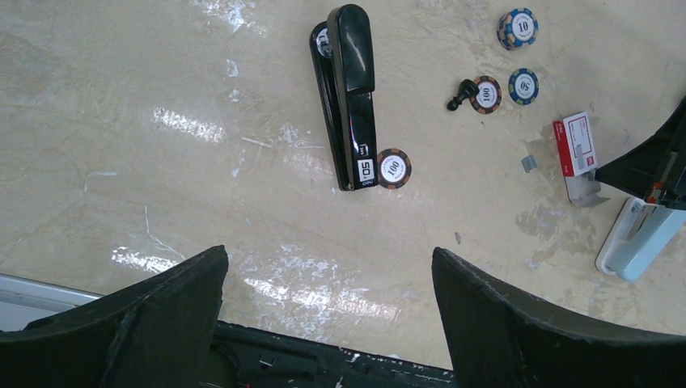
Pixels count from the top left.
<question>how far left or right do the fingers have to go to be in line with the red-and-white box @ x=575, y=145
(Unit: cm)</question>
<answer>Right by 26.8 centimetres.</answer>
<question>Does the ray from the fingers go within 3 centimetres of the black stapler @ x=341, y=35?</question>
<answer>Yes.</answer>
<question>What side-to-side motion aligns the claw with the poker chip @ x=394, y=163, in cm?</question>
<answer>Right by 5.4 centimetres.</answer>
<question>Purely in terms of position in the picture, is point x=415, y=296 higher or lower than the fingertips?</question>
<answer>Lower.</answer>
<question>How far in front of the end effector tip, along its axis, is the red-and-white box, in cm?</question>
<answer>22.3 centimetres.</answer>
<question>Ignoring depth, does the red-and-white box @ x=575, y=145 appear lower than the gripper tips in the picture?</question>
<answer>No.</answer>
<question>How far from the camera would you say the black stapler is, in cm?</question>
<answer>25.2 centimetres.</answer>
